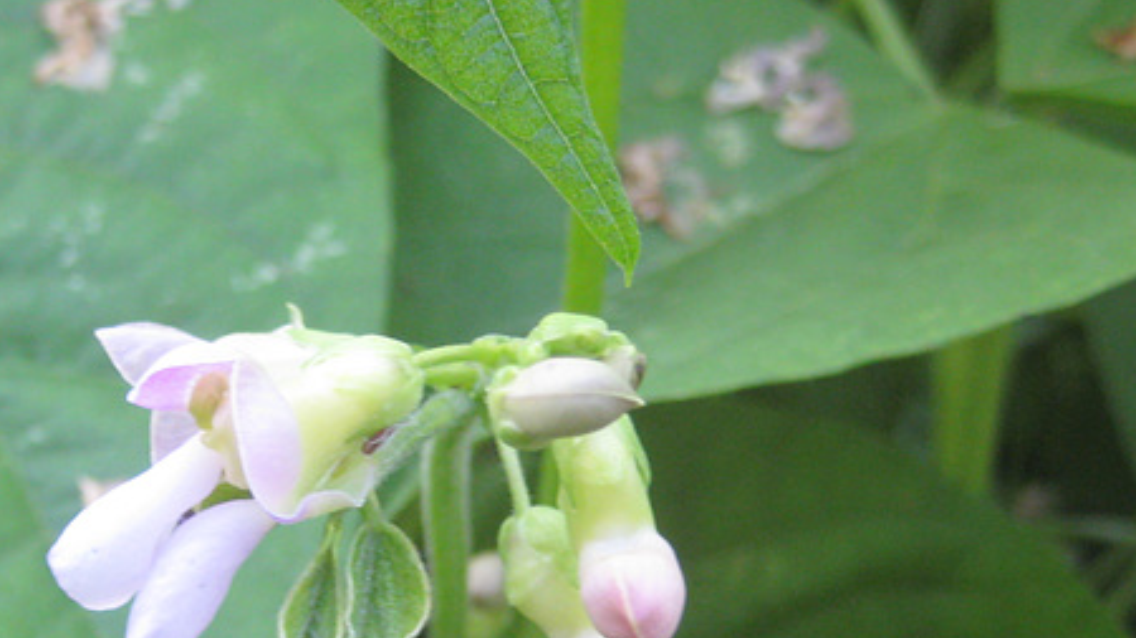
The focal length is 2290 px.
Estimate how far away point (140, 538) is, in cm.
17.0
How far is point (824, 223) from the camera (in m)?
0.253
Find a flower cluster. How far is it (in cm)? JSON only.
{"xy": [331, 460], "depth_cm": 17.4}
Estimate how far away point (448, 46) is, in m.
0.161
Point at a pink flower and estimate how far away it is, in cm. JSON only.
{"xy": [215, 445], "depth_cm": 17.4}
